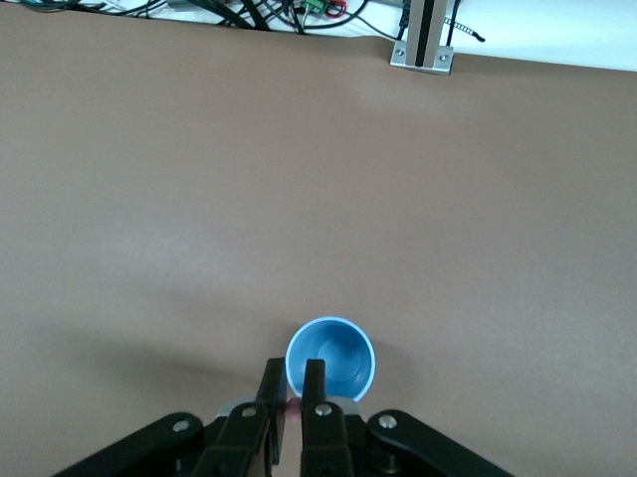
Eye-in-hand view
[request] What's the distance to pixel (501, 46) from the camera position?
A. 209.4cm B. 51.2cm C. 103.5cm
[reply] B
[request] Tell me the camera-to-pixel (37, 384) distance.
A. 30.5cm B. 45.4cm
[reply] B
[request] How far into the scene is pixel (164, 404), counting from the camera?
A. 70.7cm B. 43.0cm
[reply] B
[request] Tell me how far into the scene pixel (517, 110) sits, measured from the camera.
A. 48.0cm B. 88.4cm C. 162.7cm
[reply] A
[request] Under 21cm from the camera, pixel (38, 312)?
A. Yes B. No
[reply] B
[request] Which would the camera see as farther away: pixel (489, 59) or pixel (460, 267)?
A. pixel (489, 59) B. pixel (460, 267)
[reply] A
